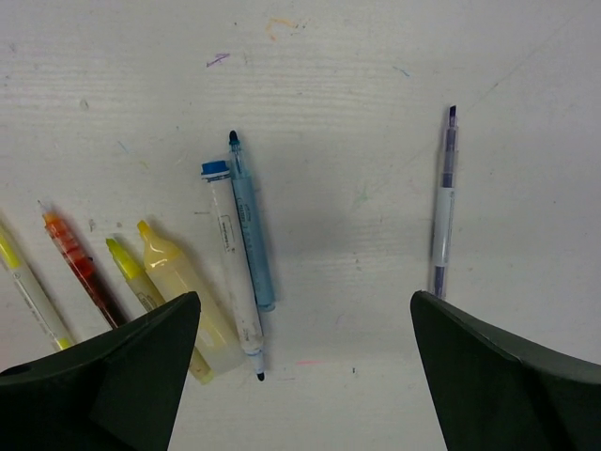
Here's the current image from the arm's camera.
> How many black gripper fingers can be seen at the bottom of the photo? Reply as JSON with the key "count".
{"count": 2}
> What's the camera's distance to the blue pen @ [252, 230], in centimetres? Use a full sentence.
Seen from the camera, the blue pen @ [252, 230] lies at a depth of 20.7 centimetres.
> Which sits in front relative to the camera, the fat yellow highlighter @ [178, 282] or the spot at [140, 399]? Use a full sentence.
When the fat yellow highlighter @ [178, 282] and the spot at [140, 399] are compared by distance to the camera, the closer is the spot at [140, 399].
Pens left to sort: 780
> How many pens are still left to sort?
780 pens
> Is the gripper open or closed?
It is open.
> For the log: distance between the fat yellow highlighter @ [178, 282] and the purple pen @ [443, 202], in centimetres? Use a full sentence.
The distance separating the fat yellow highlighter @ [178, 282] and the purple pen @ [443, 202] is roughly 16.2 centimetres.
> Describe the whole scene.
Several pens and markers in yellow, red, blue and purple lie on a pale surface with small colored ink marks on it. Most are grouped on the left, while the purple and white one lies by itself on the right. The black fingers of a gripper reach in from the bottom.
